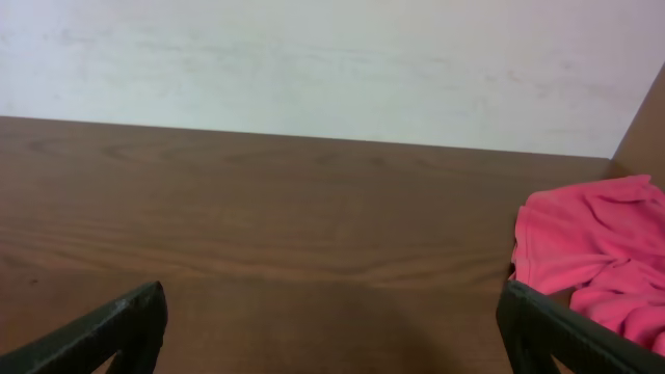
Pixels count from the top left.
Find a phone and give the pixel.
I can't tell, because I don't see any phone.
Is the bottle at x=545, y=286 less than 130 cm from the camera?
I can't spot any bottle.
